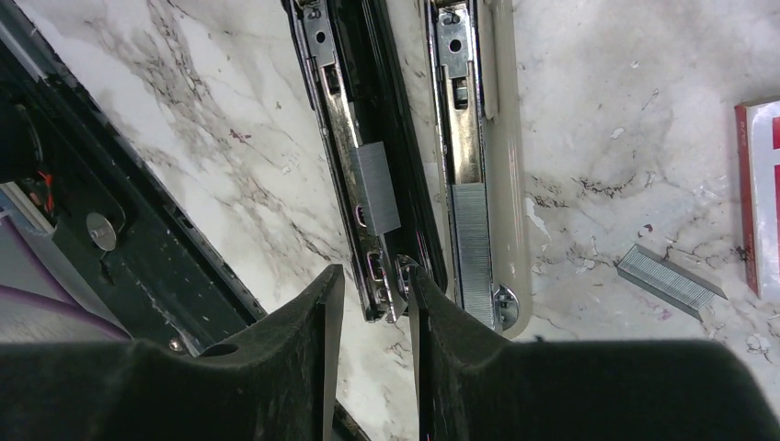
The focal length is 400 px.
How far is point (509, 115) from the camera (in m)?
0.160
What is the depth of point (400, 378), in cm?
23.5
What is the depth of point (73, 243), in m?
0.318
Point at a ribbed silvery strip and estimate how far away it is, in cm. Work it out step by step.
Position in the image: (469, 197)
Endpoints: (458, 257), (490, 255)
Size in pixels = sqrt((490 - 458)^2 + (257 - 255)^2) = 32 px
Actual size ≈ 1.3 cm
Depth = focal length * actual size / size in pixels = 400 * 1.3 / 32 = 16.2 cm
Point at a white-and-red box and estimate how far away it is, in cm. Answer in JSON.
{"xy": [756, 112], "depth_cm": 12.2}
